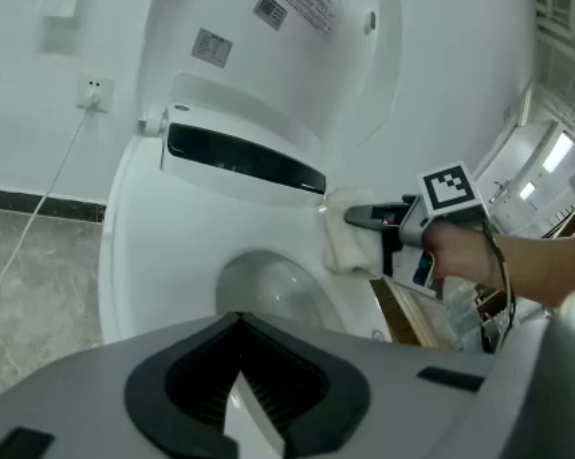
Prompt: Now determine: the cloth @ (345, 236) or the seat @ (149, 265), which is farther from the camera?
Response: My answer is the cloth.

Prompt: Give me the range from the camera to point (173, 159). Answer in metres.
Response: I'd say 0.191 m.

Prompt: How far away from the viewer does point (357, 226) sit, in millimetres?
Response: The camera is 329 mm from point (357, 226).

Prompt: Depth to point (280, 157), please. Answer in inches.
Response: It's about 11.9 in away.

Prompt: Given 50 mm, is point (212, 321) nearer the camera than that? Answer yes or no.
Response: no

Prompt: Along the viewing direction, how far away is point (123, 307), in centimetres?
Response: Approximately 10.8 cm.

